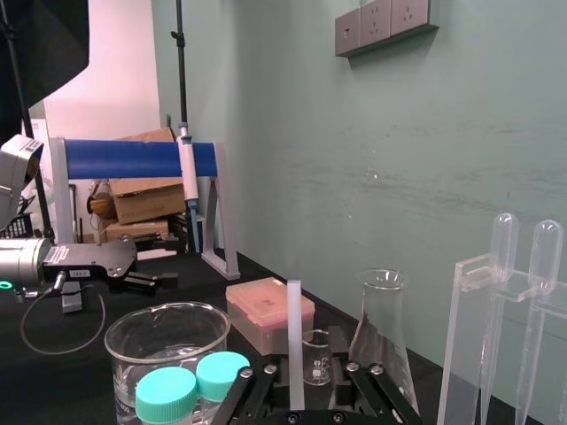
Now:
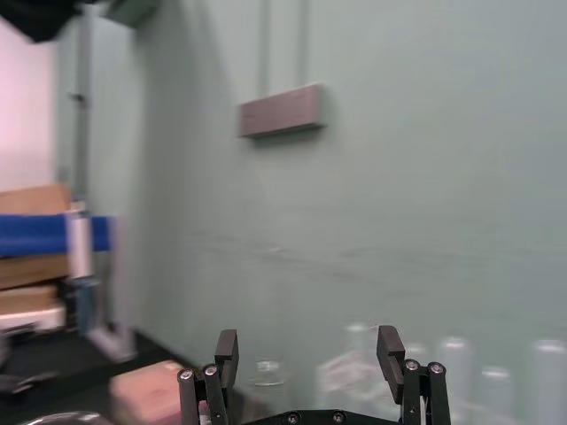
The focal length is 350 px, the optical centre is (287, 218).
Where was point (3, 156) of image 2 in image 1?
[120, 106]
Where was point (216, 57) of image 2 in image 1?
out of view
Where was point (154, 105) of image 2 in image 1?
[246, 36]
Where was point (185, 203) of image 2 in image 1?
[281, 135]
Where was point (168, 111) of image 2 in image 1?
[261, 39]
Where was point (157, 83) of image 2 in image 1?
[248, 12]
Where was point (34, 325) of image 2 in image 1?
[157, 234]
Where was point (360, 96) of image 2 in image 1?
out of view
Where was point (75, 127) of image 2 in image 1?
[175, 71]
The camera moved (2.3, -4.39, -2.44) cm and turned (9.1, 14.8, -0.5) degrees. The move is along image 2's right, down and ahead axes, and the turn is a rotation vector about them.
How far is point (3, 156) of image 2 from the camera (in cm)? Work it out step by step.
In image 1: (120, 106)
Lens distortion: small
With the camera's turn undone = (120, 106) rotated by (-9.1, -14.8, 0.5) degrees = (2, 149)
Parallax in y = 149 - 156 = -7 px, too small to triangulate
Estimated depth ~ 213.5 cm
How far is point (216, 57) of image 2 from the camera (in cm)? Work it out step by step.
In image 1: out of view, so can't triangulate
Estimated depth ~ 108.0 cm
